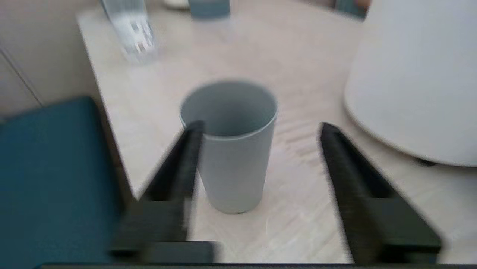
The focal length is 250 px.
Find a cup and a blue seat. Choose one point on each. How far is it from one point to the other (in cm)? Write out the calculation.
Cup: at (234, 105), depth ≈ 21.8 cm
Blue seat: at (62, 204), depth ≈ 59.6 cm
Gap across the image ≈ 47.2 cm
Depth gap = 59.6 - 21.8 = 37.8 cm
Total distance = √(gap across the image² + depth gap²) = √(47.2² + 37.8²) = 60.5 cm
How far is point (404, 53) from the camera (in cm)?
24.4
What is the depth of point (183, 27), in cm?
66.5
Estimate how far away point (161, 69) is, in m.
0.491
